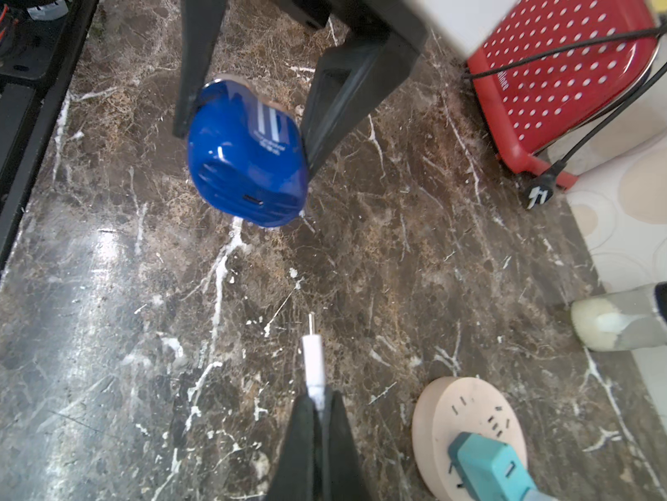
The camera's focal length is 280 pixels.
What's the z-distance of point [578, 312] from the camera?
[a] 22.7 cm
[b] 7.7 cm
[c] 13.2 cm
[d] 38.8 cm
d

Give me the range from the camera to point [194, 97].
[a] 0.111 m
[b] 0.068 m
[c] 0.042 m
a

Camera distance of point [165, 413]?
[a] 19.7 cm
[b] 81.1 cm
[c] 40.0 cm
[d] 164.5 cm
a

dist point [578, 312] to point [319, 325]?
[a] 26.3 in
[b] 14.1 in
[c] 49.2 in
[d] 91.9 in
b

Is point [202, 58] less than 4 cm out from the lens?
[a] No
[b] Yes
a

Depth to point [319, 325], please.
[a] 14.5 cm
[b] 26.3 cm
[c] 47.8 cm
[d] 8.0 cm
b

